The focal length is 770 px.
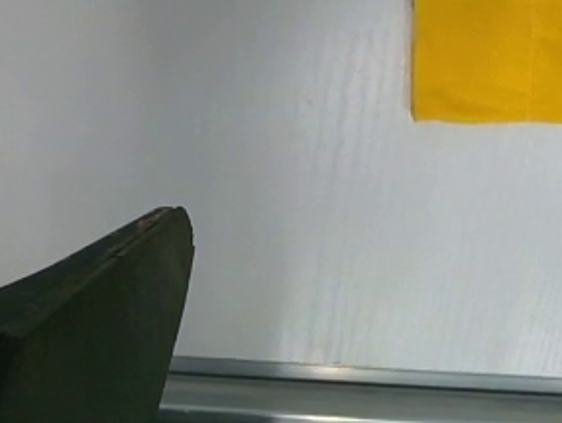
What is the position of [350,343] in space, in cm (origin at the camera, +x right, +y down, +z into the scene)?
(3.1, 5.7, 34.4)

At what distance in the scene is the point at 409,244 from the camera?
0.315 m

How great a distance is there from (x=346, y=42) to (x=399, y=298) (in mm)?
116

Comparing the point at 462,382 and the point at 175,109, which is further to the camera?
the point at 462,382

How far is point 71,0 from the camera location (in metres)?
0.275

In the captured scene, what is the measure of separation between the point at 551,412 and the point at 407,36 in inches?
7.74

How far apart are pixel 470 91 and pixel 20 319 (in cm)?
21.2

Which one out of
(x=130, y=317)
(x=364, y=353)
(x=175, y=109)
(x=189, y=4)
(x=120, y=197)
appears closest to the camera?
(x=130, y=317)

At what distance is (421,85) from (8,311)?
0.666 feet

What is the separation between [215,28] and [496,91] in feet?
0.344

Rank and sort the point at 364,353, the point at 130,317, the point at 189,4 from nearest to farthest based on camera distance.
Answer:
1. the point at 130,317
2. the point at 189,4
3. the point at 364,353

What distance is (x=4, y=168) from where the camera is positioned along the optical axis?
313 mm

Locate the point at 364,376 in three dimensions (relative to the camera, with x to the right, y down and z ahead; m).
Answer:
(0.038, 0.074, 0.353)

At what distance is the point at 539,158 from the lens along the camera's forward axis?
28.9 centimetres

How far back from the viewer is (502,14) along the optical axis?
10.21 inches

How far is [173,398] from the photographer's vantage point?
0.363 m

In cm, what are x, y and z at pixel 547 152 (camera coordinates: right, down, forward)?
(10.3, -2.2, 28.7)

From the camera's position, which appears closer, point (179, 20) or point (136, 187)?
point (179, 20)

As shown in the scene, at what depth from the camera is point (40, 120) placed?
0.987ft

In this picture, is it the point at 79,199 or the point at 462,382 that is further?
the point at 462,382

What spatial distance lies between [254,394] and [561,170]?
169 mm

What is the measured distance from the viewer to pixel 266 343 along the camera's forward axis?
34.7 centimetres

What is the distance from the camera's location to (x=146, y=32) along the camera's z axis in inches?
10.97
